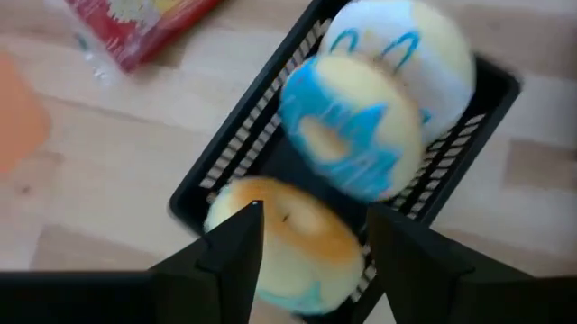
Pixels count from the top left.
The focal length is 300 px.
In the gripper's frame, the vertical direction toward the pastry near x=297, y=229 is down.
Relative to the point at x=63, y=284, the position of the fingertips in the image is higher.
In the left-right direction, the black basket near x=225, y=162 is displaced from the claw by 0.05 m to the left.
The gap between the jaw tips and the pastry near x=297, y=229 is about 0.03 m.
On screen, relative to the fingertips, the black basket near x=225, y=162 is higher.
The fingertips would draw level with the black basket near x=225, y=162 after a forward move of 0.07 m.
